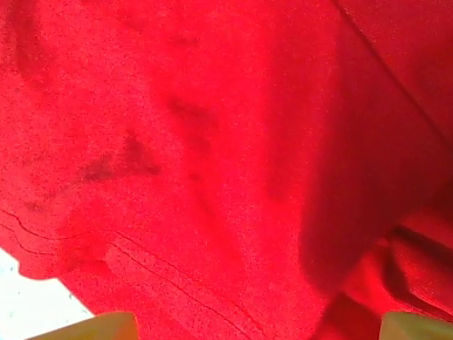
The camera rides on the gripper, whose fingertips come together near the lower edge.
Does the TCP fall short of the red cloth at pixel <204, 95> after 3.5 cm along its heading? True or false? True.
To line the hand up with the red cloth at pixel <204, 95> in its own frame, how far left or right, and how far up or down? 1.7 cm left, 2.7 cm up.
